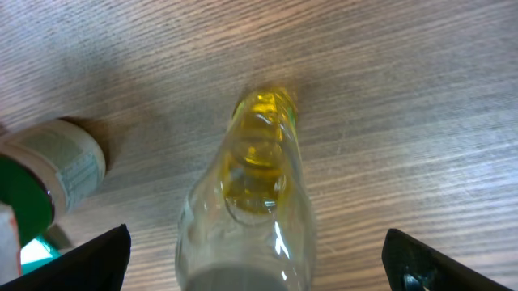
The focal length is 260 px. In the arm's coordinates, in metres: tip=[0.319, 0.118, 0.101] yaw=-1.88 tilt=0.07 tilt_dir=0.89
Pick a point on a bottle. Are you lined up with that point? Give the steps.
Bottle: at (53, 164)
Going straight down, the gripper lands at: (267, 133)
Gap right in the picture: about -0.137 m
Gap up in the picture: about -0.009 m
Picture right, in the arm's axes = (cos(yaw), sin(yaw)) = (cos(-1.88), sin(-1.88)) = (-0.304, -0.953)
Picture up, in the arm's axes = (-sin(yaw), cos(yaw)) = (0.953, -0.304)
Move = gap right * picture right + gap up * picture up = -0.137 * (-0.304, -0.953) + (-0.009) * (0.953, -0.304) = (0.033, 0.133) m
New position = tip + move = (0.319, 0.118) + (0.033, 0.133) = (0.352, 0.251) m
Distance to move = sqrt(0.033^2 + 0.133^2) = 0.137 m
Lined up (within 0.02 m)? 0.137 >= 0.02, so no
